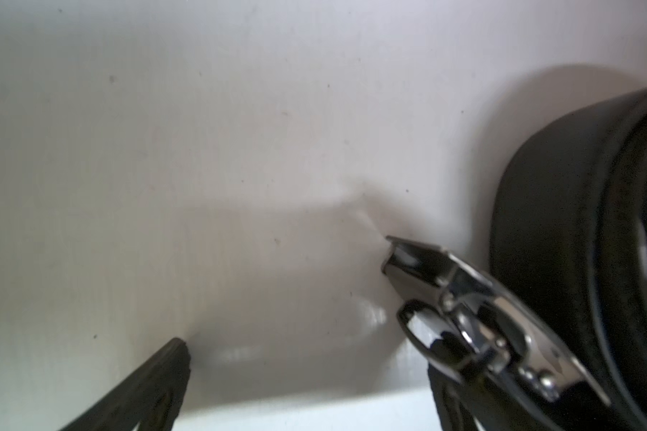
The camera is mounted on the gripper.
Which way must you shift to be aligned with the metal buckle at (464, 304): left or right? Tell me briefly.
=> Confirmed: right.
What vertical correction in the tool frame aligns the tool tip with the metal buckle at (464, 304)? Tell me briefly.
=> 3.2 cm up.
